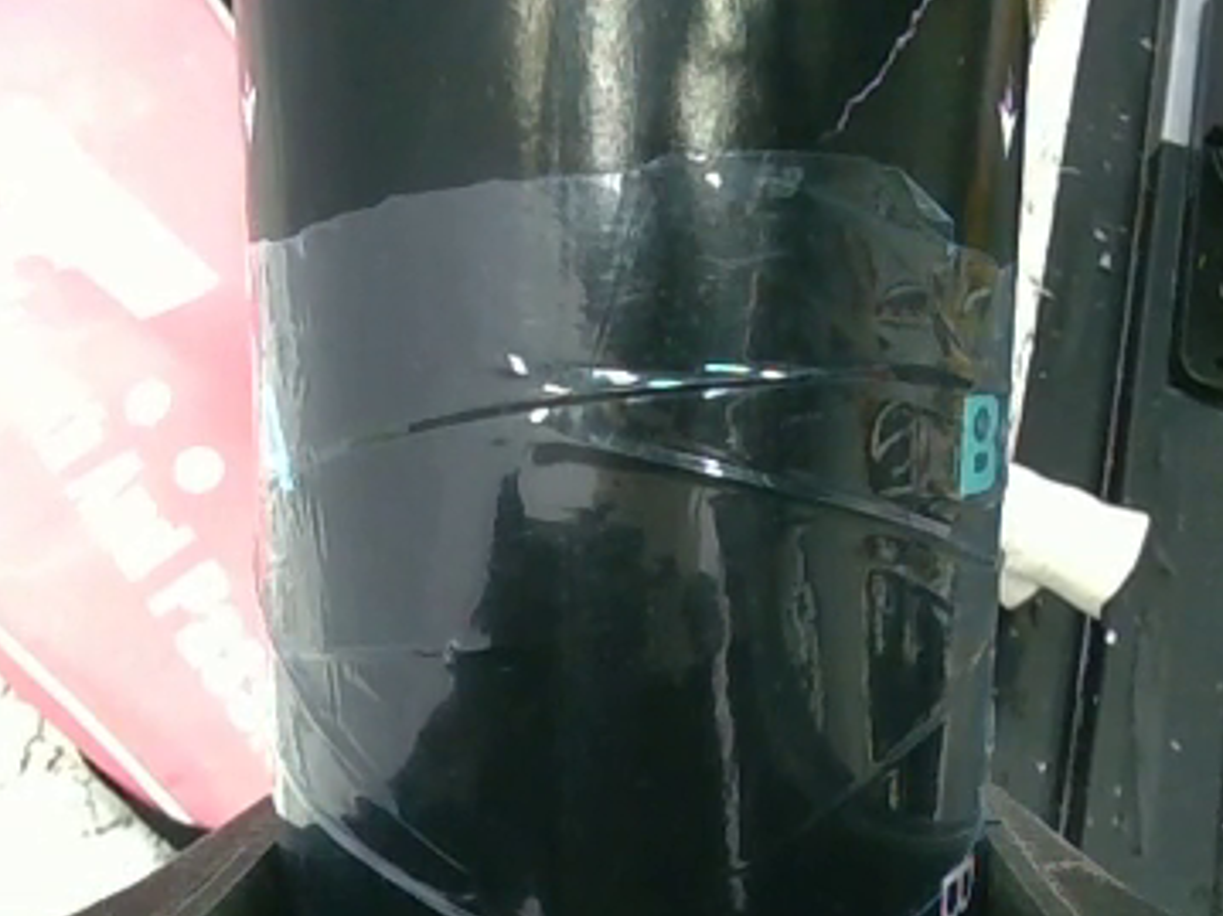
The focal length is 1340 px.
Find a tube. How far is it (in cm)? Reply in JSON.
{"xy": [628, 505], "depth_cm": 9.2}
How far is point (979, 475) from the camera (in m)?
0.104
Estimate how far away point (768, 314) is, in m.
0.091
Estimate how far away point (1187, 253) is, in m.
0.457
